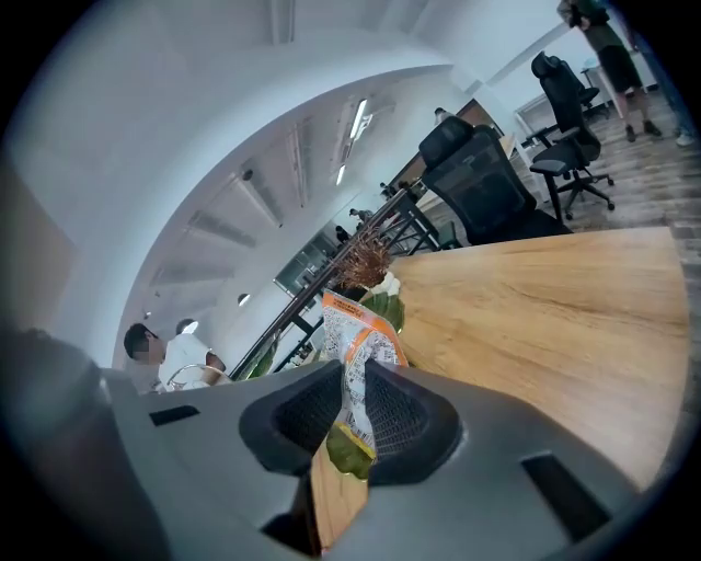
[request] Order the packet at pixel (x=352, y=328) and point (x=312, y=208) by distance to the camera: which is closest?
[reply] The packet at pixel (x=352, y=328)
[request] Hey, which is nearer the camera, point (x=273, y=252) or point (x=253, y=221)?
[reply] Point (x=253, y=221)
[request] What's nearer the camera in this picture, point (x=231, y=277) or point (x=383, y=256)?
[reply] Point (x=383, y=256)
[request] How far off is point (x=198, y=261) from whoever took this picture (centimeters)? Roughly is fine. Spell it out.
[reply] Three hundred twenty-six centimetres
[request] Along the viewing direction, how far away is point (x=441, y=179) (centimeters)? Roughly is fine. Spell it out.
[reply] Eighty-four centimetres
